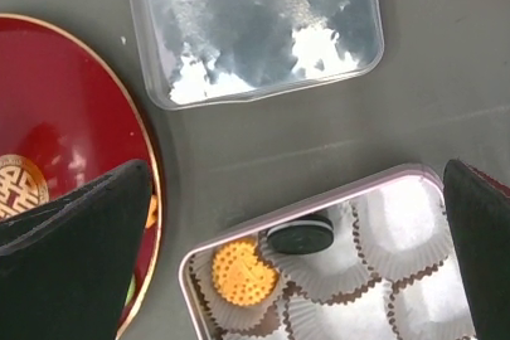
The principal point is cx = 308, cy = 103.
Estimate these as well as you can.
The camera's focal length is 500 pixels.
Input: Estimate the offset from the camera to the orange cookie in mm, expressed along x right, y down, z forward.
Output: (-45, 128, 354)
